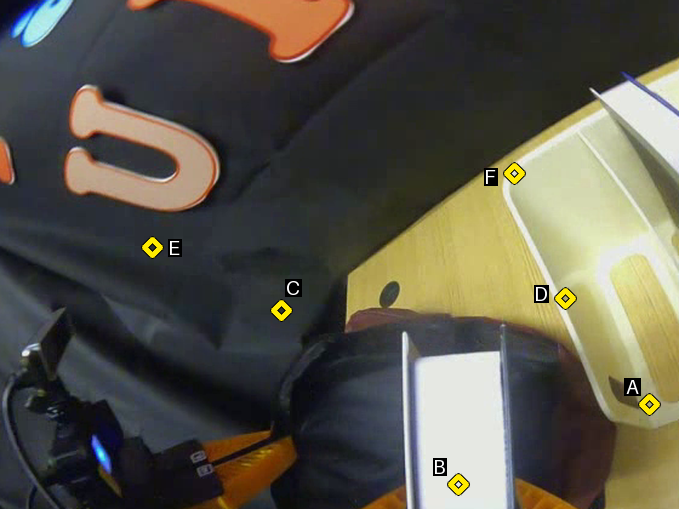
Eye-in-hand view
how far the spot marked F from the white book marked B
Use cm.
27.9
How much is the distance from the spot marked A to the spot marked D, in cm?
17.3
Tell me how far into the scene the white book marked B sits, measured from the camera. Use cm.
9.3
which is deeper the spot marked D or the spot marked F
spot marked F
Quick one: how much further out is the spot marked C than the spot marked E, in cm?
17.6
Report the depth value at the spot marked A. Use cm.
26.0
